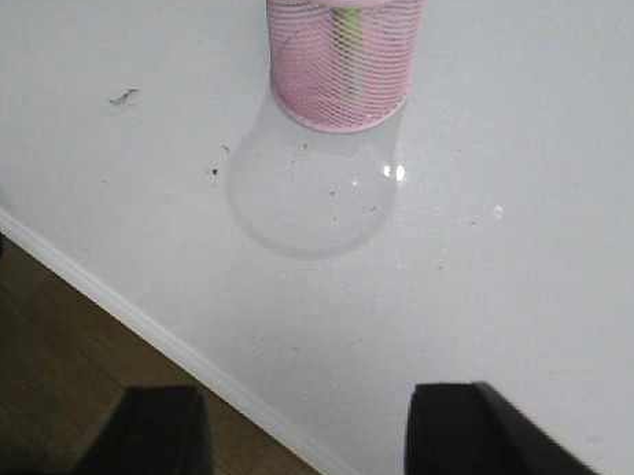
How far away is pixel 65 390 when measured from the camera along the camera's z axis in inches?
42.27

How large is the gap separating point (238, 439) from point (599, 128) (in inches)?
30.16

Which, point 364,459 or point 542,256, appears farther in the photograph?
point 542,256

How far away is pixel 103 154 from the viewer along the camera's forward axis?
0.37 meters

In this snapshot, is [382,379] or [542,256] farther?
[542,256]

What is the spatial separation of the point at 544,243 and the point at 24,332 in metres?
0.99

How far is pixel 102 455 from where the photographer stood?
0.09 meters

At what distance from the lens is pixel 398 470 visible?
29.9 cm

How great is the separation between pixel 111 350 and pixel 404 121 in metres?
0.85

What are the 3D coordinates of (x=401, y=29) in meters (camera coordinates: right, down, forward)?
(0.039, -0.097, 0.322)

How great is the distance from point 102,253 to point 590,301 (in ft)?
0.81

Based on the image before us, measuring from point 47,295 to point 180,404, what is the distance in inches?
44.83

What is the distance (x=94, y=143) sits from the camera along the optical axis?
1.236 feet

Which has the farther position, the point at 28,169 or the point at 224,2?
the point at 224,2

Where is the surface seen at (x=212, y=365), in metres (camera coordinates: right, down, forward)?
(-0.050, 0.061, 0.320)

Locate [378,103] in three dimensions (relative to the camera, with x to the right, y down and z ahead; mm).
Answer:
(33, -72, 366)

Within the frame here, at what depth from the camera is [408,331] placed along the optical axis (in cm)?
32.9

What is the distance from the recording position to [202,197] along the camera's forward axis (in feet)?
1.19

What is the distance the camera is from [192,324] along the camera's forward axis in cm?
32.9

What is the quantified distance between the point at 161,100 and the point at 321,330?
0.17 meters

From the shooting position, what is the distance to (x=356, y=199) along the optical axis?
363mm

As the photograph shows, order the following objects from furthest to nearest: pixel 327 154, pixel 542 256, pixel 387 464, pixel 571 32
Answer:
pixel 571 32, pixel 327 154, pixel 542 256, pixel 387 464

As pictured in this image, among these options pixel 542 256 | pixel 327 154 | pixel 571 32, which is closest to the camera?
pixel 542 256
